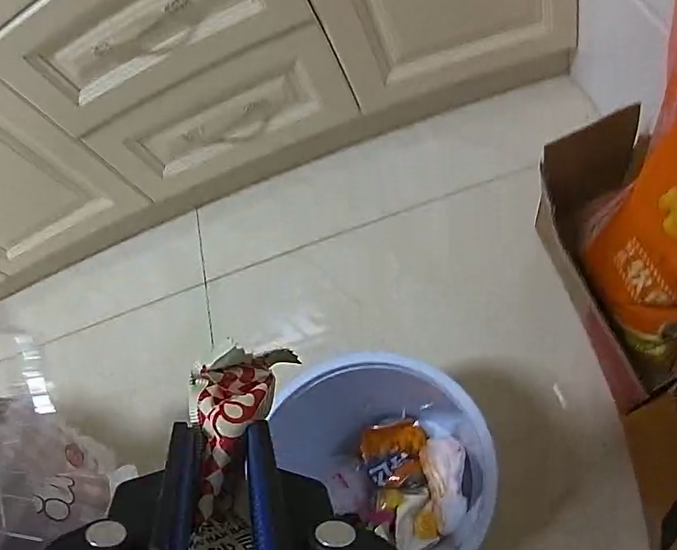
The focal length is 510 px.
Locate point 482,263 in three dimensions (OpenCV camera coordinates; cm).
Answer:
(22.4, -2.0, 76.5)

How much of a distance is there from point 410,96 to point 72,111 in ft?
1.742

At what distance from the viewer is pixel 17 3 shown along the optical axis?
45.8 centimetres

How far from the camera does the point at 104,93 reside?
632mm

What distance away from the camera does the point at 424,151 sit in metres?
0.867

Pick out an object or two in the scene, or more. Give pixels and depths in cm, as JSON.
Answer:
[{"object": "red-and-white paper snack wrapper", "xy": [230, 412], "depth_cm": 11.9}]

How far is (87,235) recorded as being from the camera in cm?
90.4

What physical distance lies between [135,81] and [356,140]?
1.319ft

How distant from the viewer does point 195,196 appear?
910 millimetres

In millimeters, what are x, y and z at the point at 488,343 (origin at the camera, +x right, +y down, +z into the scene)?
(222, 95, 716)

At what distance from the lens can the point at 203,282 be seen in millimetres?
890

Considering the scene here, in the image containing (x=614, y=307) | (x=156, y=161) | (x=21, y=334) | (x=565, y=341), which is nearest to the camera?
(x=614, y=307)

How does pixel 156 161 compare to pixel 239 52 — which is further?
pixel 156 161

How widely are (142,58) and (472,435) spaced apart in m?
0.601

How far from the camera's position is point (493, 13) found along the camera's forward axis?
677 mm

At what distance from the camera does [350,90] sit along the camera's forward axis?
0.764m

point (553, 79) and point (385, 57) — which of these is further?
point (553, 79)

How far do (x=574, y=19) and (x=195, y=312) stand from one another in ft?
2.753
